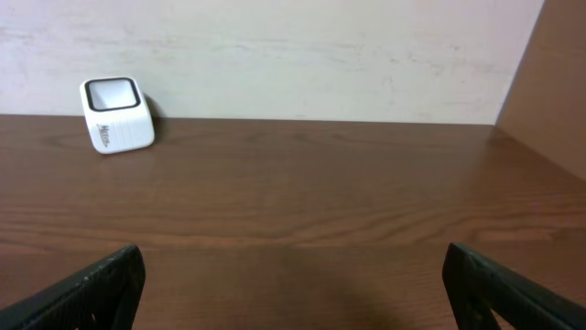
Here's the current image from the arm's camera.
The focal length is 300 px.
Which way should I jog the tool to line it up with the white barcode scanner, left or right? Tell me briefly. It's left for the white barcode scanner.
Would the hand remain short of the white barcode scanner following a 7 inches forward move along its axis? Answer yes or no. yes
